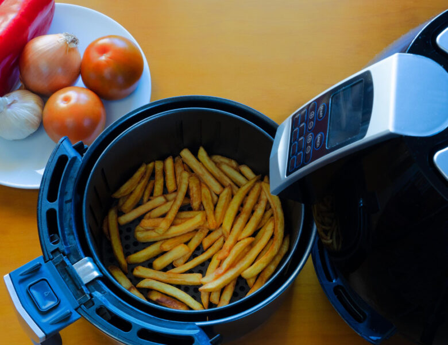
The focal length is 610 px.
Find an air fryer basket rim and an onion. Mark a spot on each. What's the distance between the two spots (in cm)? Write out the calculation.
Air fryer basket rim: pixel (127, 133), depth ≈ 56.3 cm
Onion: pixel (50, 63), depth ≈ 62.2 cm
Gap in the image plane ≈ 11.6 cm
Depth gap = 62.2 - 56.3 = 5.9 cm
Distance = √(gap in the image plane² + depth gap²) = √(11.6² + 5.9²) = 13.0 cm
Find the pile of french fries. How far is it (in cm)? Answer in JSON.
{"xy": [209, 224], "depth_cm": 60.5}
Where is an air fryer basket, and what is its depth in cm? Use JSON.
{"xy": [162, 146], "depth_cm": 62.3}
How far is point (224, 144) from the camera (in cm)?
62.7
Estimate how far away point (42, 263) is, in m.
0.472
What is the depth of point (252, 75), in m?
0.701
